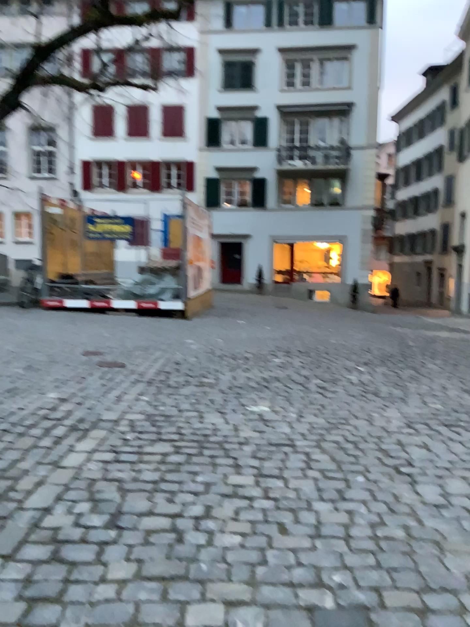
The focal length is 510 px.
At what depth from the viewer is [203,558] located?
212 centimetres

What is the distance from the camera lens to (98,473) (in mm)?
2930

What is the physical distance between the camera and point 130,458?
315 centimetres

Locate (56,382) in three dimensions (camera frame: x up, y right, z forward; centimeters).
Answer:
(-69, -162, 467)

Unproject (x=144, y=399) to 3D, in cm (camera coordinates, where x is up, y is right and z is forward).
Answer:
(-79, -76, 438)

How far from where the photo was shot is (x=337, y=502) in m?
2.68

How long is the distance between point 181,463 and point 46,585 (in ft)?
4.07

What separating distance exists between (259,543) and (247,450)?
110 cm

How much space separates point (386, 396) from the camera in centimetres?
475

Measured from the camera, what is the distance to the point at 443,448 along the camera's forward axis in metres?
3.55

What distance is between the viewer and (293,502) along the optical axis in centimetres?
266

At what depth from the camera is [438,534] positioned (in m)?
2.38

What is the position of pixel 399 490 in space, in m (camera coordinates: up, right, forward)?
(-1.02, 0.91, 2.85)

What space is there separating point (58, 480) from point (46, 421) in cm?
98

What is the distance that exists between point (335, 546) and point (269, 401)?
2276 millimetres

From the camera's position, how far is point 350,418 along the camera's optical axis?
4.11m

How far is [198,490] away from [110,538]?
611 mm
